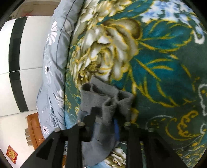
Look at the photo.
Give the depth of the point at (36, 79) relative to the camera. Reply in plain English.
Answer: I'd say 1.228 m.
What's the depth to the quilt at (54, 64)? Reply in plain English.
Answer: I'd say 0.268 m.
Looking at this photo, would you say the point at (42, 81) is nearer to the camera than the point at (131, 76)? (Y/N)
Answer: N.
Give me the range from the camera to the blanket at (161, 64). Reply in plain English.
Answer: Somewhere near 0.081 m.
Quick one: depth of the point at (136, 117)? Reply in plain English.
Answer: Estimated at 0.118 m.
